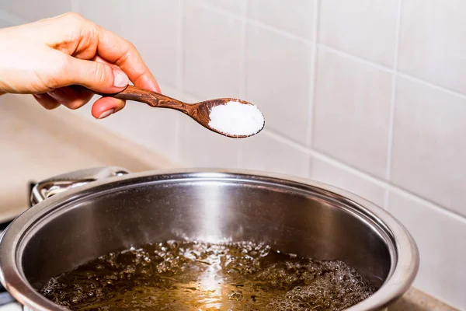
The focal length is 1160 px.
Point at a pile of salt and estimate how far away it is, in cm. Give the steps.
Pixel: (236, 119)
Opposite edges: (209, 117), (264, 121)
Apparent size = sqrt((264 - 209)**2 + (121 - 117)**2) = 55 px
Real size ~ 4.0 cm
Distance from the camera = focal length * real size / apparent size = 1160 * 4.0 / 55 = 84.4 cm
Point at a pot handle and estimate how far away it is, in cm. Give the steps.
Pixel: (71, 181)
Opposite edges: (31, 193), (126, 169)
Apparent size = sqrt((126 - 31)**2 + (193 - 169)**2) = 98 px
Real size ~ 7.9 cm
Distance from the camera = focal length * real size / apparent size = 1160 * 7.9 / 98 = 93.5 cm
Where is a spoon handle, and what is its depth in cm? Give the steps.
Pixel: (151, 99)
Opposite edges: (100, 94), (193, 108)
Apparent size = sqrt((193 - 100)**2 + (108 - 94)**2) = 94 px
Real size ~ 6.8 cm
Distance from the camera = focal length * real size / apparent size = 1160 * 6.8 / 94 = 83.9 cm
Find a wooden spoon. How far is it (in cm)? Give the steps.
Pixel: (179, 106)
Opposite edges: (99, 93), (262, 126)
Apparent size = sqrt((262 - 99)**2 + (126 - 93)**2) = 166 px
Real size ~ 12.0 cm
Distance from the camera = focal length * real size / apparent size = 1160 * 12.0 / 166 = 83.9 cm
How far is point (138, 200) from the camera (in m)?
0.886
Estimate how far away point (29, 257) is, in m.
0.815
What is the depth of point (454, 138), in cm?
92.3
